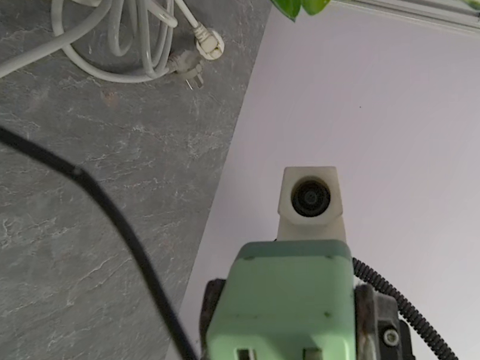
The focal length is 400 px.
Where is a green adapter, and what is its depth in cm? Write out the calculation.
Position in the image: (285, 309)
Opposite edges: (209, 324), (354, 318)
Span in the image = √((354 - 209)² + (324 - 318)²) = 145 px
Physical span ≈ 3.8 cm
Depth = focal length · physical span / span in the image = 400 · 3.8 / 145 = 10.5 cm
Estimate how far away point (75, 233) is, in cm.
38.4
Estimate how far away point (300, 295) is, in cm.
11.1
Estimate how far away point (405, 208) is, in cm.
68.8
